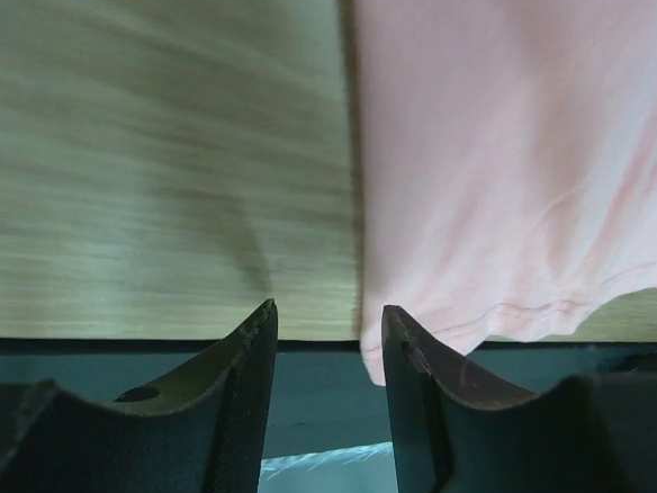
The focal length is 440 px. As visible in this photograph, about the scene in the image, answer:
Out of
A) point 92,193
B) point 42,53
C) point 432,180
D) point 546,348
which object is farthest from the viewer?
point 546,348

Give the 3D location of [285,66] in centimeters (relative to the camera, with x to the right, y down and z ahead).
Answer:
(-0.9, -3.8, 9.5)

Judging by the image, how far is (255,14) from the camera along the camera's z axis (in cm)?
8.6

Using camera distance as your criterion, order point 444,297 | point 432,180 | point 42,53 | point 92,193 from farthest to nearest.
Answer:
point 444,297, point 432,180, point 92,193, point 42,53

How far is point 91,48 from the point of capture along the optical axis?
0.08 m

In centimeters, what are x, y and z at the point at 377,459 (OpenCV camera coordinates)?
(3.5, 15.1, 30.7)

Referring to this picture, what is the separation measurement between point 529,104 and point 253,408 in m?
0.11

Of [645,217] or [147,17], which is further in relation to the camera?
[645,217]

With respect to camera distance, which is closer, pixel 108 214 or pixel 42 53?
pixel 42 53

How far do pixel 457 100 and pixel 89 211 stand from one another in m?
0.10

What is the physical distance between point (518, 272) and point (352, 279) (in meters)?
0.08

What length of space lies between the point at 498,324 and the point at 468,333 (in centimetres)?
1.9

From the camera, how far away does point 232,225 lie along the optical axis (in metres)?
0.12

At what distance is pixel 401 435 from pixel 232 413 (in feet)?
0.14

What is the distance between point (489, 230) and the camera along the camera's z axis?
15.9 cm

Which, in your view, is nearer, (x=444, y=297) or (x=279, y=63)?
(x=279, y=63)

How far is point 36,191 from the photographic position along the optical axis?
100mm

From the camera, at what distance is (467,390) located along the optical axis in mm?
74

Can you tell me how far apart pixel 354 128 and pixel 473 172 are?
45mm

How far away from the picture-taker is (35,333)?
13.1 centimetres

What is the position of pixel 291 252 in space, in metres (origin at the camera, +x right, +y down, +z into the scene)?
(-0.011, 0.002, 0.138)

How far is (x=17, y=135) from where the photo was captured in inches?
3.55

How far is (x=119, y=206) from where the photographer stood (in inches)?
4.28
